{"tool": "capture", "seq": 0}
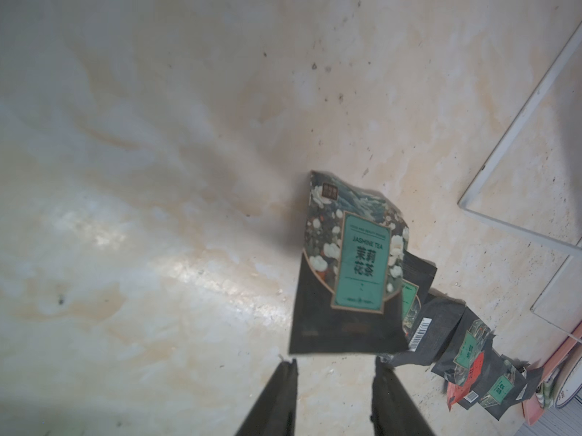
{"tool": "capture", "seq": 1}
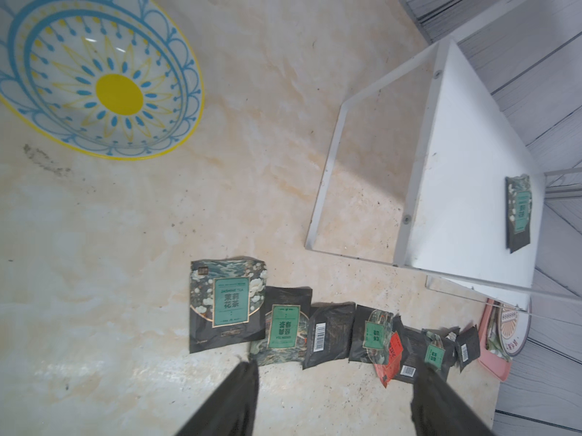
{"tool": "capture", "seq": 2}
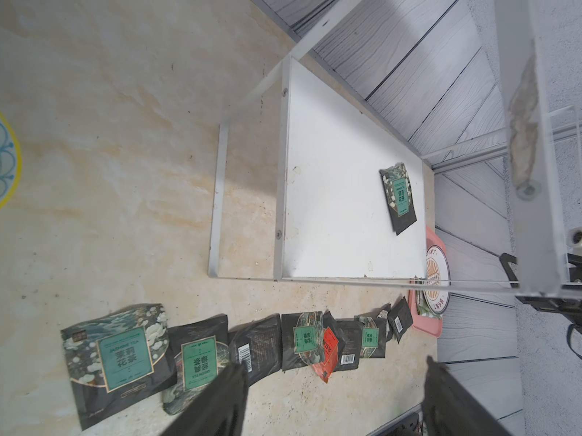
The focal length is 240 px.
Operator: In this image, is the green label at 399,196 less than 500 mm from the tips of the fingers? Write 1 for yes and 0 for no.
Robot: 1
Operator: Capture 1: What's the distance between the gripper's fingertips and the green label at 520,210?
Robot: Roughly 326 mm.
